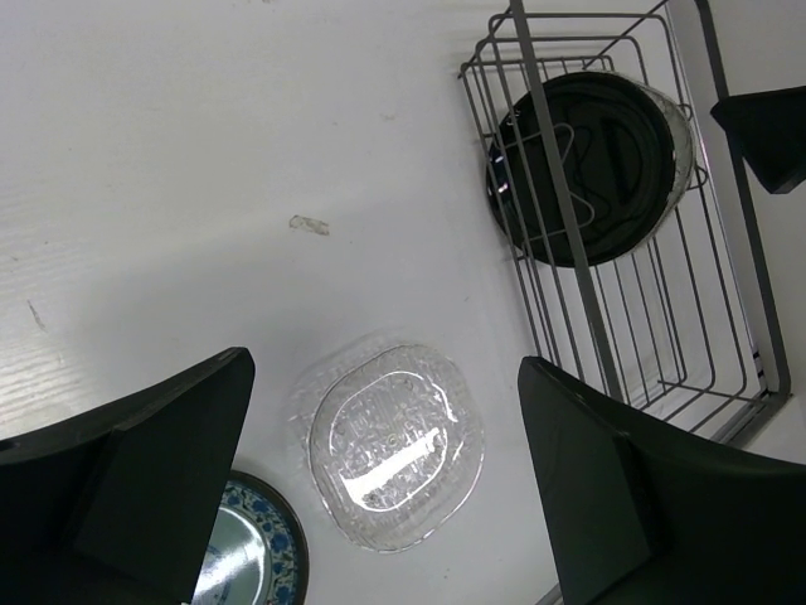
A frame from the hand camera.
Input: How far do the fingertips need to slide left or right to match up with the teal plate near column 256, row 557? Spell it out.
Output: Ninety millimetres to the left.
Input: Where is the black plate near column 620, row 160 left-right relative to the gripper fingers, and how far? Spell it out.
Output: One hundred sixty-eight millimetres to the right.
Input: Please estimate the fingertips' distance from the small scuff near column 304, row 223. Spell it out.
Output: Two hundred thirty millimetres.
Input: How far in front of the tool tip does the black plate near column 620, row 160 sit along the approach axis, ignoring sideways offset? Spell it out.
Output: Two hundred forty millimetres.
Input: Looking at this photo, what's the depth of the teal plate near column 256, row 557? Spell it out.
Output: Three hundred twenty-three millimetres.
